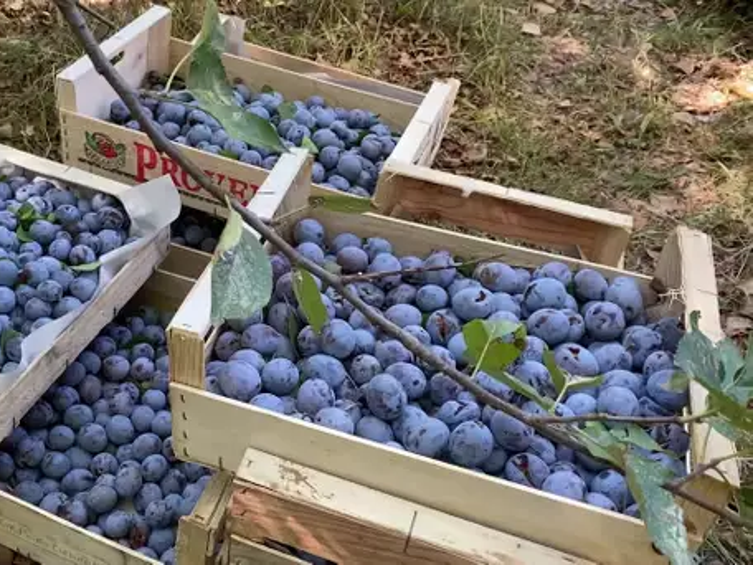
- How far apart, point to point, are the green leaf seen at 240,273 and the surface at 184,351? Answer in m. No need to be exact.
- 0.4 metres
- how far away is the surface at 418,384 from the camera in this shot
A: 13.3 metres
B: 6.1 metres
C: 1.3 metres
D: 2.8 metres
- C: 1.3 metres
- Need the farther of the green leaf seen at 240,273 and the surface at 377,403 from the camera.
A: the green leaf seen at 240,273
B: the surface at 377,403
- B: the surface at 377,403
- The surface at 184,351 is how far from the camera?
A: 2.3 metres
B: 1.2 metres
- B: 1.2 metres
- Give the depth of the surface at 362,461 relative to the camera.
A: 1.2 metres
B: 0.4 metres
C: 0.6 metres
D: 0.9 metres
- A: 1.2 metres
